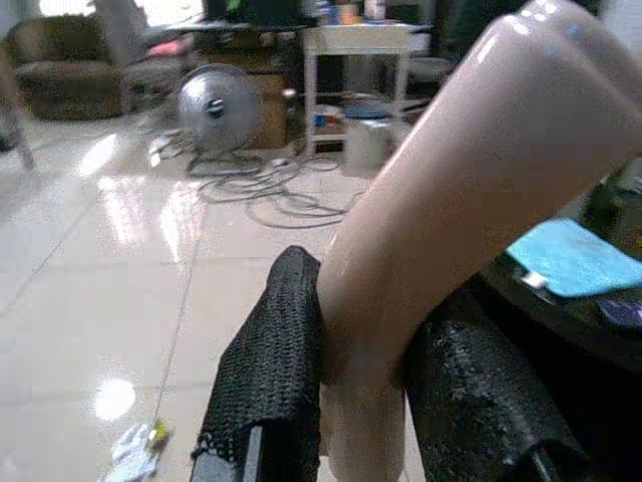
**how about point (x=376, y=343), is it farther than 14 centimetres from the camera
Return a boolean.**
False

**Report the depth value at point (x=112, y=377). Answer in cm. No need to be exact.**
~96 centimetres

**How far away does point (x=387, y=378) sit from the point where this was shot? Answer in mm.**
~78 millimetres

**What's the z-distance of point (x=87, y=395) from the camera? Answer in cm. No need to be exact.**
~92 centimetres

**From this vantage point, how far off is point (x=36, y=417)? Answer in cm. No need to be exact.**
~88 centimetres

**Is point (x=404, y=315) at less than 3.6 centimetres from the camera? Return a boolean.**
False

